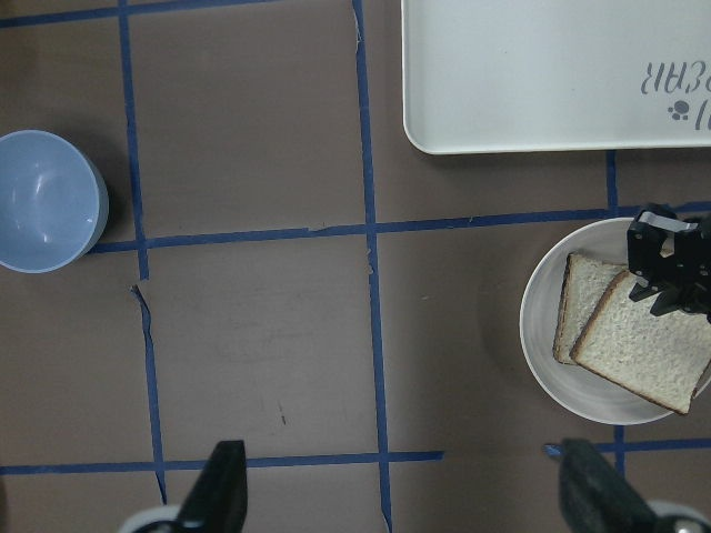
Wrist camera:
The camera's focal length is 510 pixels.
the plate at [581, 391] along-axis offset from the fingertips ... 14 inches
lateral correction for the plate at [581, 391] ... right
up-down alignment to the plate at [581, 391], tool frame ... down by 4 inches
